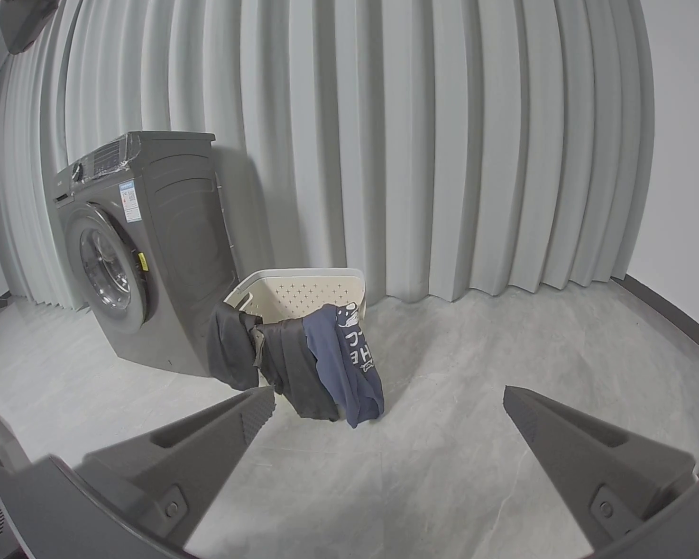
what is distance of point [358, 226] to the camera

Looking through the camera, point [358, 226] is about 1022 millimeters away.

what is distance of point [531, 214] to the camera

Looking through the camera, point [531, 214] is about 943 millimeters away.

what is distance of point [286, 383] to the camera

Looking through the camera, point [286, 383] is about 610 millimeters away.

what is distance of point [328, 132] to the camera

Looking through the camera, point [328, 132] is about 877 millimeters away.

